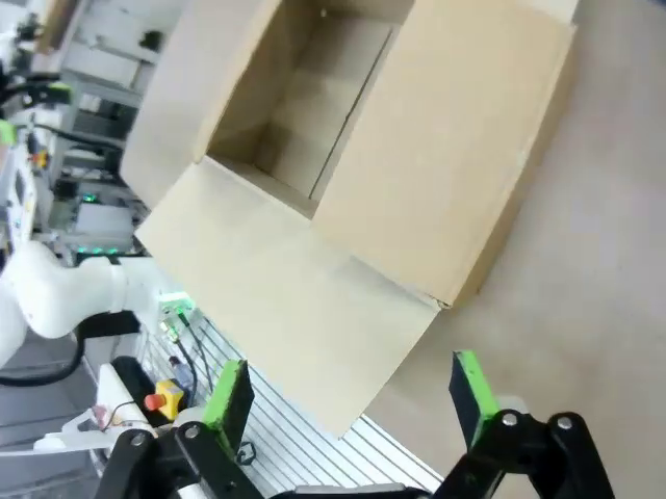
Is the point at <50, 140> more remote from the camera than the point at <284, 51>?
Yes.
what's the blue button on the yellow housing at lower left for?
The button on the yellow housing is red, not blue, and it looks like an emergency stop.
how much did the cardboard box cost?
Can't tell the box's cost from the photo.
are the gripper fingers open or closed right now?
They're open, with a wide gap between them.
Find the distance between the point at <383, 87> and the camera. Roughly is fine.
The point at <383, 87> sits about 259 millimetres away.
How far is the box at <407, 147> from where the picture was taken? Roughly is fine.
Maybe 259 millimetres.
